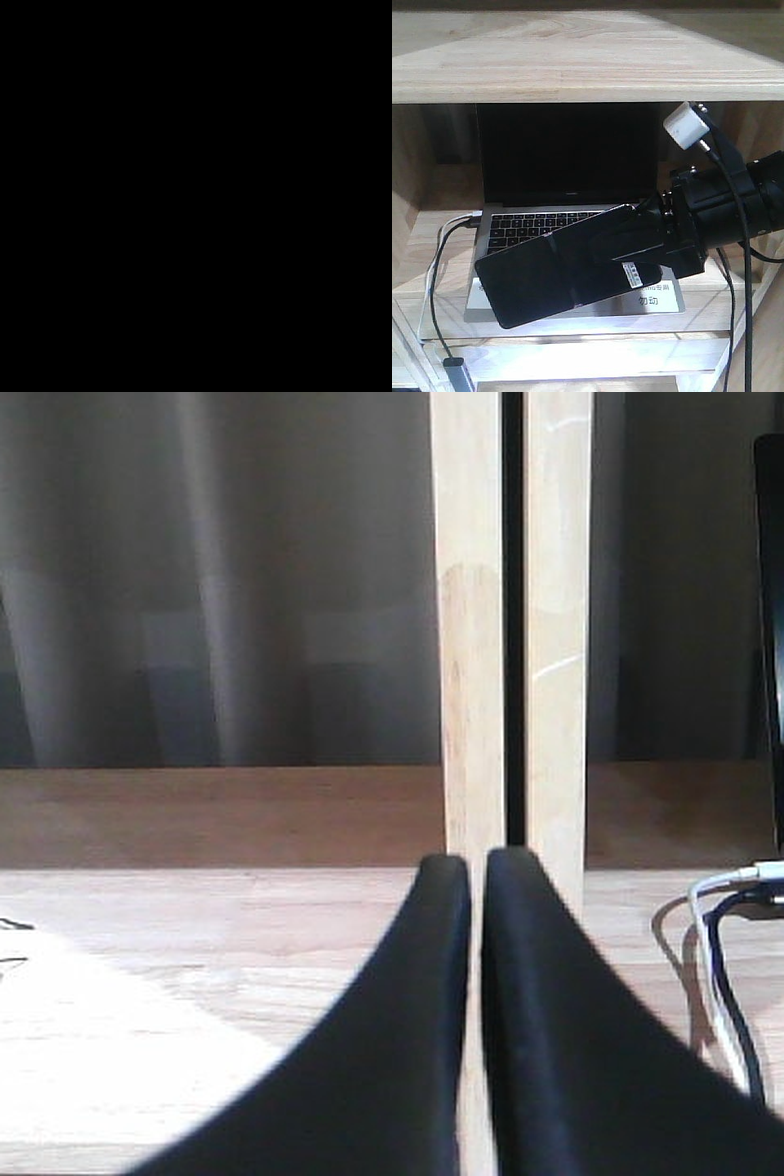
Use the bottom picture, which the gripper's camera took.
Distance from the fingertips to the shelf board at (179, 1008): 324 mm.
